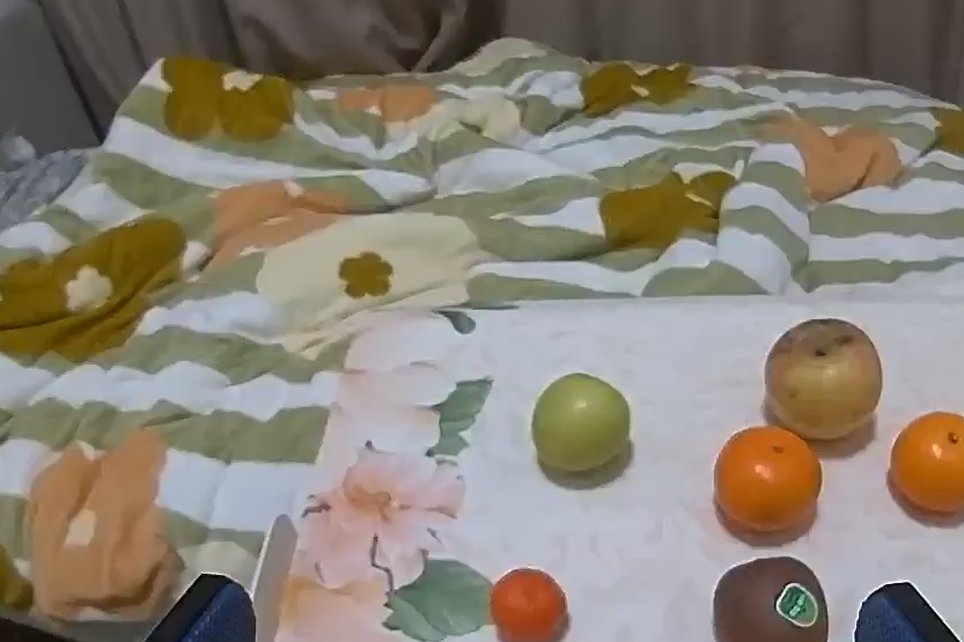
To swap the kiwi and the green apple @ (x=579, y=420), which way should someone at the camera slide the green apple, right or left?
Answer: right
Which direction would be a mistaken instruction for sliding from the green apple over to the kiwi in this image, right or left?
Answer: left
